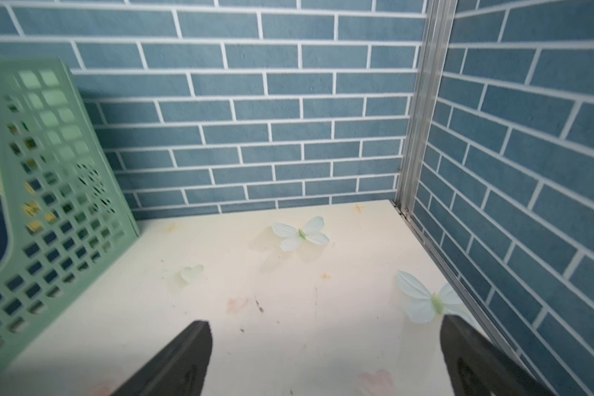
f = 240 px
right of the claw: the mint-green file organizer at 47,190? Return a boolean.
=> False
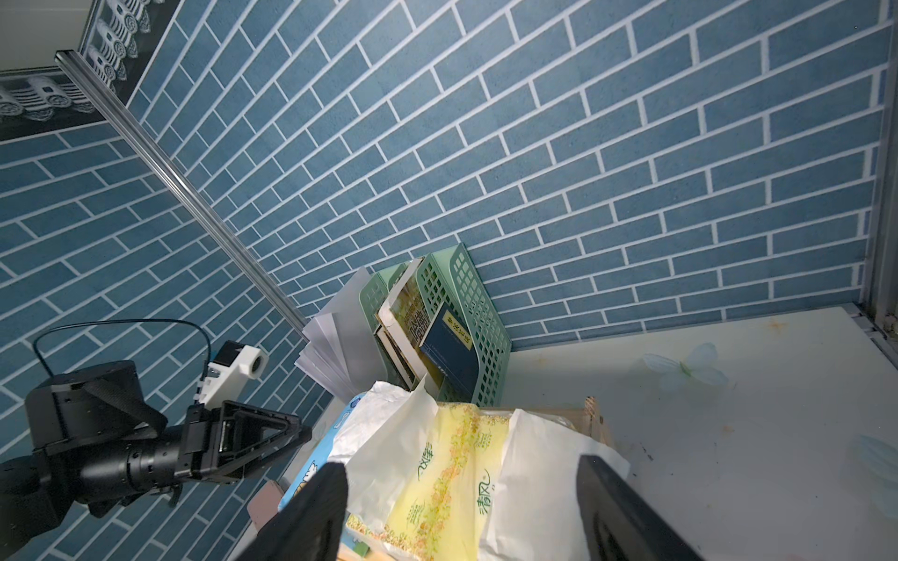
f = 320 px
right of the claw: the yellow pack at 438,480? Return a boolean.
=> False
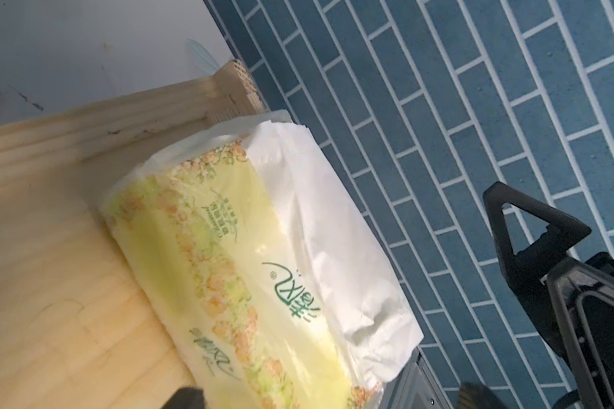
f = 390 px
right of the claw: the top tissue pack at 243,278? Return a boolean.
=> False
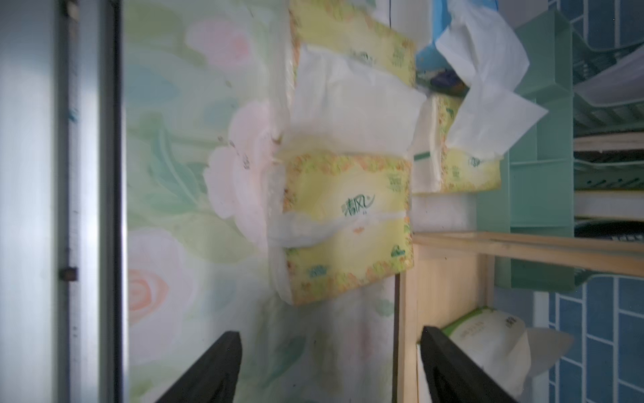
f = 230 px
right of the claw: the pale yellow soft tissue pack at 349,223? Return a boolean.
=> True
